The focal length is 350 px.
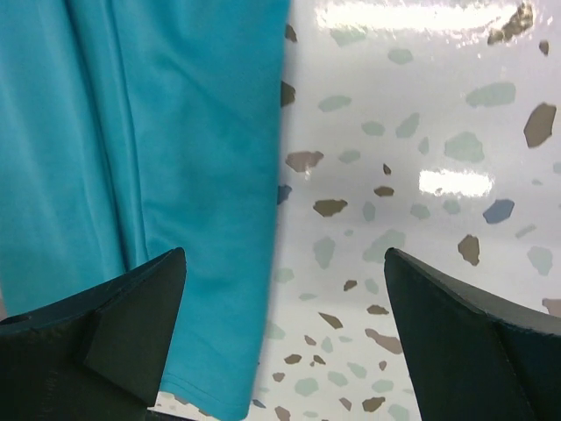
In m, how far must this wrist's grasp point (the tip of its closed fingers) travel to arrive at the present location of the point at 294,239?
0.06

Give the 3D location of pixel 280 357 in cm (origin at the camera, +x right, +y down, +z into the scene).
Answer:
(-0.5, 10.4, 25.2)

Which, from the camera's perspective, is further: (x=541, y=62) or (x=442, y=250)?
(x=442, y=250)

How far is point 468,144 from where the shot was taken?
0.17 metres

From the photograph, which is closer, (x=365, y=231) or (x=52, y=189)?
(x=365, y=231)

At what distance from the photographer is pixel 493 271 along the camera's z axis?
19.4 centimetres

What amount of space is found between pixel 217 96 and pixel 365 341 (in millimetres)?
179

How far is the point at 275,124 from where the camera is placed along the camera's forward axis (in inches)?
7.23

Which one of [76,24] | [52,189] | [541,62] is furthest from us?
[52,189]

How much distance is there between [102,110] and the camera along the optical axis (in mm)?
201

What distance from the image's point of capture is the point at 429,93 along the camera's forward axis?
16.6cm

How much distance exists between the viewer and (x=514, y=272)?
0.630 ft

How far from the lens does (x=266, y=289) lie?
8.92 inches

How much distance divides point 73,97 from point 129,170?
52 millimetres

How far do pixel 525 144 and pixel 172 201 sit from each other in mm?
195

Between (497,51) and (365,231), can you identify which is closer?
(497,51)

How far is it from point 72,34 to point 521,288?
28.8 cm

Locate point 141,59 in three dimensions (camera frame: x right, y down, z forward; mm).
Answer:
(-79, -84, 184)

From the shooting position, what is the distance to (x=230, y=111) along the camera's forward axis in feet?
0.60

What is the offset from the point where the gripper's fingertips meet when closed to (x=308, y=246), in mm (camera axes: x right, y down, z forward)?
(15, 1, 63)

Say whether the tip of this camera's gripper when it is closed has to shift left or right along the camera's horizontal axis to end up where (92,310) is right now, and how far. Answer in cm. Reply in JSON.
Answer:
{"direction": "left", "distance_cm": 4.5}

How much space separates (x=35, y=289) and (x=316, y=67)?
273 millimetres

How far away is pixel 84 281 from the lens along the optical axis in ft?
0.85

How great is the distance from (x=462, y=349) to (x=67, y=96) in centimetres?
23.5

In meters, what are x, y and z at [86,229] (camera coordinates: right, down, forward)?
(-0.139, 0.009, 0.237)

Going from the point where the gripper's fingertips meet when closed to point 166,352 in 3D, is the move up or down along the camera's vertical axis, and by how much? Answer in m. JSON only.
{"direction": "down", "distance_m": 0.032}

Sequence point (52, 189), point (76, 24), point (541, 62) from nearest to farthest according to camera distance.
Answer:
point (541, 62), point (76, 24), point (52, 189)
